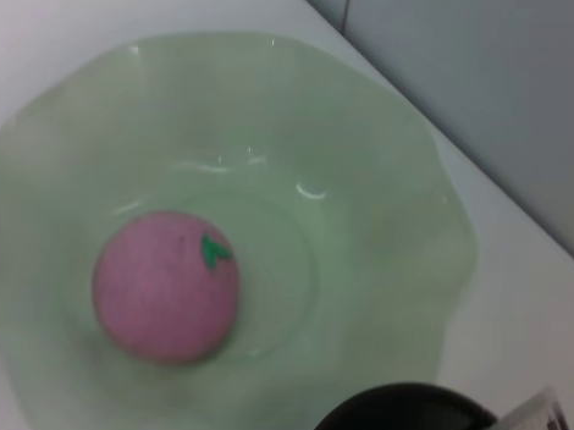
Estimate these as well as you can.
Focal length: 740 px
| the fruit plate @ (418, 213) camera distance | 353 millimetres |
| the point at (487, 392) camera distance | 350 millimetres |
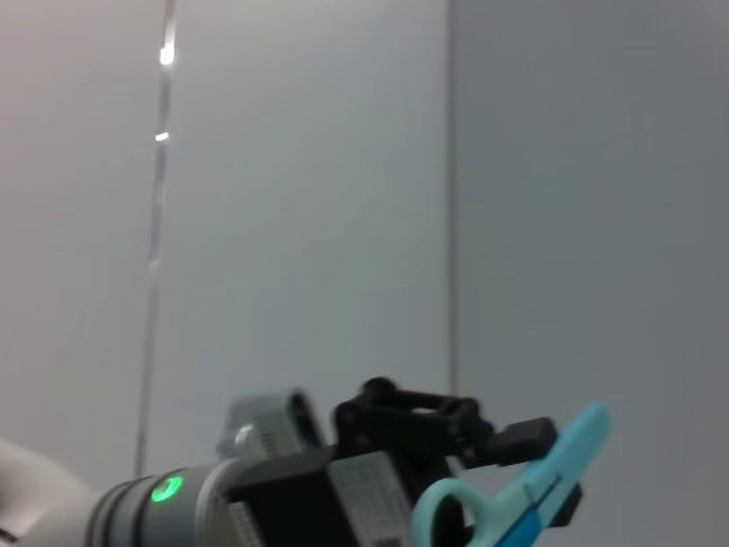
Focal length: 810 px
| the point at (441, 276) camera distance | 979 millimetres |
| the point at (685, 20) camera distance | 703 millimetres |
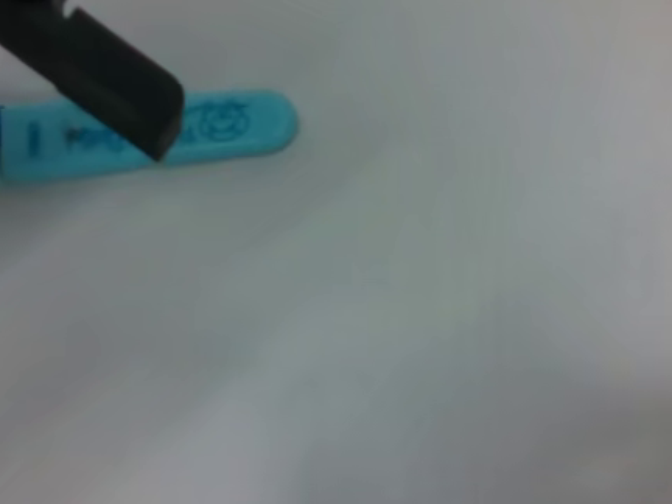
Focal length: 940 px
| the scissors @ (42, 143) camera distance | 217 millimetres |
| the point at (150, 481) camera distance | 209 millimetres |
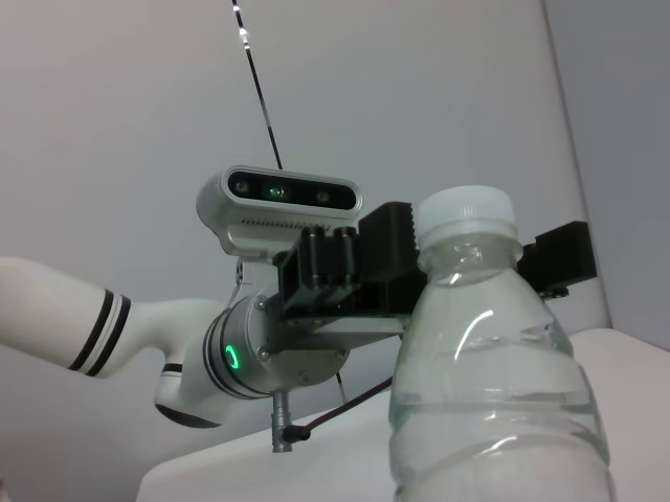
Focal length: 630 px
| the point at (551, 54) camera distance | 759 millimetres |
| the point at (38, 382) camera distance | 735 millimetres |
